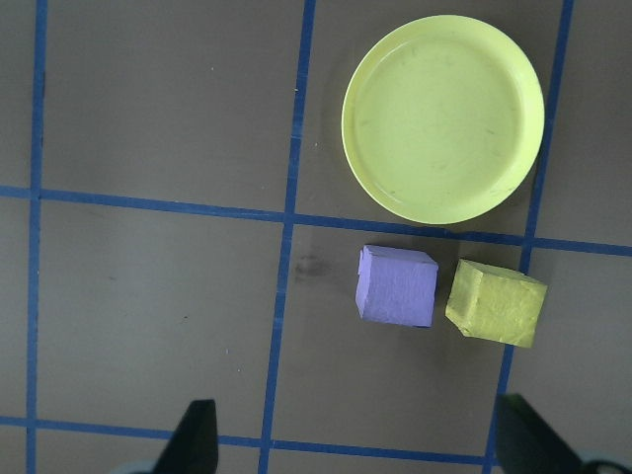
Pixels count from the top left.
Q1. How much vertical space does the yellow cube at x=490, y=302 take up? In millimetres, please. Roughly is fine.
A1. 59 mm

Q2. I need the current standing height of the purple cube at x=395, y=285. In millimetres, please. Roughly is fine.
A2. 59 mm

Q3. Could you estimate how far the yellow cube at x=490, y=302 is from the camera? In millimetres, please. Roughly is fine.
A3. 397 mm

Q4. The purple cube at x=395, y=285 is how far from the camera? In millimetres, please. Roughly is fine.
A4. 395 mm

